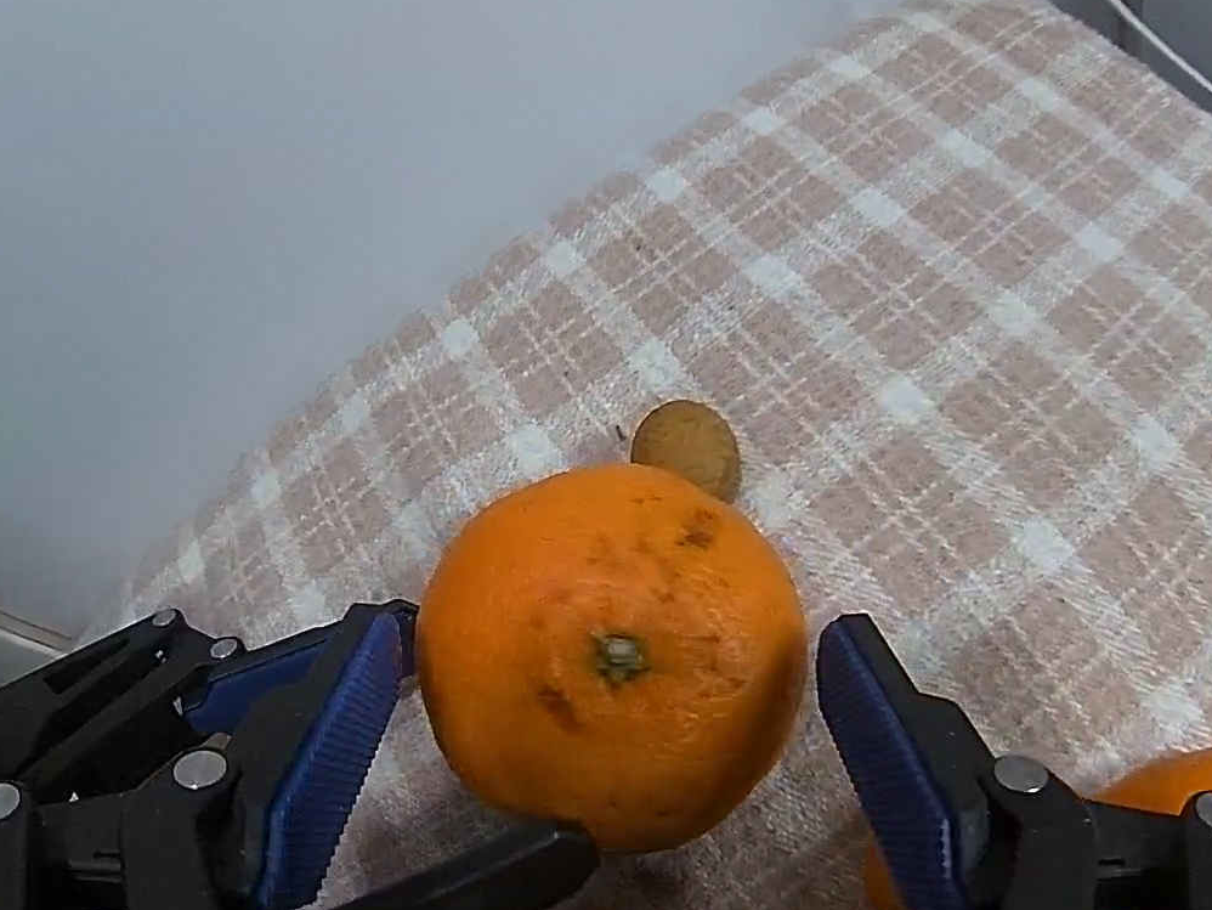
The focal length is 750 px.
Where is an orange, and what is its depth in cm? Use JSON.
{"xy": [612, 636], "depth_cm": 10.6}
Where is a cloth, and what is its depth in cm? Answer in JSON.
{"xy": [1071, 400], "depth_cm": 13.6}
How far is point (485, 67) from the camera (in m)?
0.188
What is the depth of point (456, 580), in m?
0.121
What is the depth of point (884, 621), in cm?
13.2
